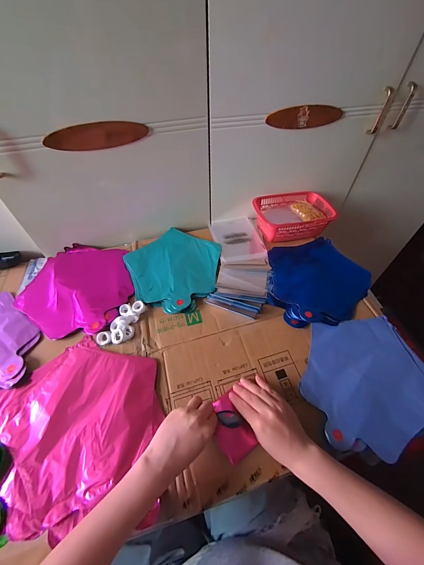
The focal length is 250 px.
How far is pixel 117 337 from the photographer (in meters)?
0.518

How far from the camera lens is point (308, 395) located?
1.488ft

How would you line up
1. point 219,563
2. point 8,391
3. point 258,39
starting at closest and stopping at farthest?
point 219,563
point 8,391
point 258,39

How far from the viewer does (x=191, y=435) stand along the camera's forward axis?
0.362 meters

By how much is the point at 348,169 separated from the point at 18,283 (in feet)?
3.136

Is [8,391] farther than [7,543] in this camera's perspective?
Yes

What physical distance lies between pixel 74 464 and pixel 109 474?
5.7cm

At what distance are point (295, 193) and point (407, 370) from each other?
529mm

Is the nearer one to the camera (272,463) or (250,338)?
(272,463)

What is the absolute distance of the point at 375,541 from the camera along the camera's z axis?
323 mm

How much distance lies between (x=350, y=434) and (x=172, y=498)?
292 millimetres

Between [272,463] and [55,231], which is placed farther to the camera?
[55,231]

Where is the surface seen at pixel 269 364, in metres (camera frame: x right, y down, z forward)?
(0.114, 0.157, 0.492)

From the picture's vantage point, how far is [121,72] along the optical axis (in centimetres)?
59.7

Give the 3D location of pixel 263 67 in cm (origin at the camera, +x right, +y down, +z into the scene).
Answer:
(12.4, -51.5, 55.4)

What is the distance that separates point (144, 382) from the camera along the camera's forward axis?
0.464 metres

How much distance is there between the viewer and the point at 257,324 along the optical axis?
1.782 ft

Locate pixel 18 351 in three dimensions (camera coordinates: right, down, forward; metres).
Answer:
(-0.374, 0.131, 0.505)

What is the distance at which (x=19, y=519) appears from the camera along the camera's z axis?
36.9 cm

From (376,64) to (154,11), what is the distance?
52.5 centimetres

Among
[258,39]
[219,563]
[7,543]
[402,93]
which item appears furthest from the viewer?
[402,93]

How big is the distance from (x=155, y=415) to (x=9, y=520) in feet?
0.713

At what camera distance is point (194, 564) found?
45.4 centimetres
